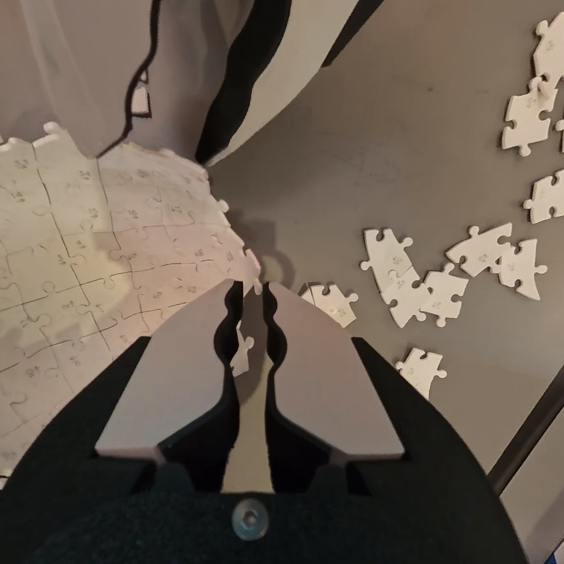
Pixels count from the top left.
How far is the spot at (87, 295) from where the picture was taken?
Approximately 152 millimetres

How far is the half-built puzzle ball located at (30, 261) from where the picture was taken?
Approximately 130 millimetres

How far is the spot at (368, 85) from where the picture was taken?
Approximately 184 millimetres

